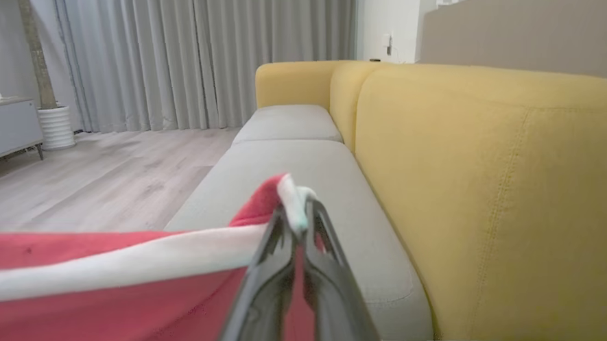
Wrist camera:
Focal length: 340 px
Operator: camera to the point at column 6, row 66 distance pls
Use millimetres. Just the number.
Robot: 2684
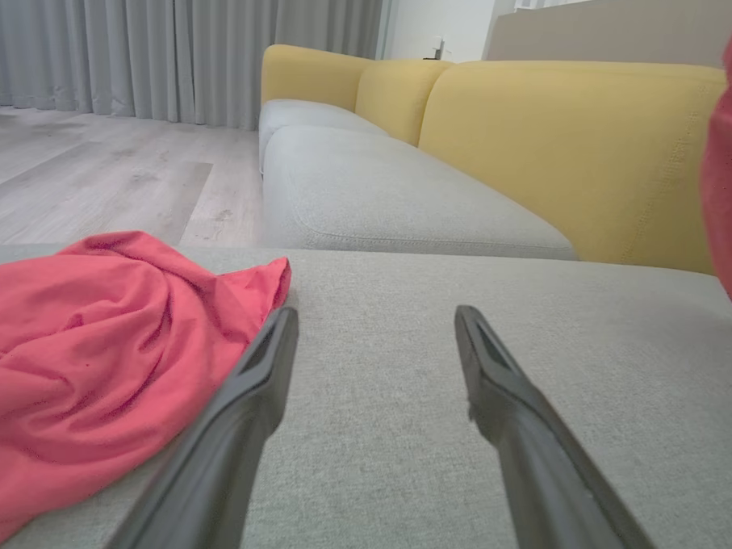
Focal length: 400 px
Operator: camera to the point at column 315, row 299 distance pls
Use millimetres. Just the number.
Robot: 323
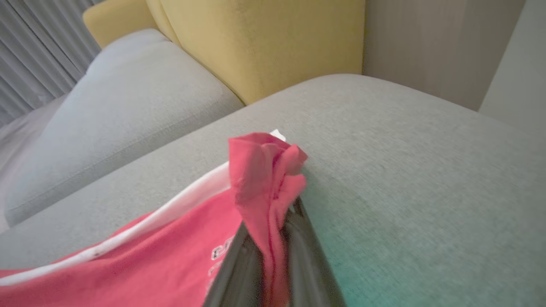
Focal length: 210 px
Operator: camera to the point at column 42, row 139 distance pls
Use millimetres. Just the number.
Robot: 512
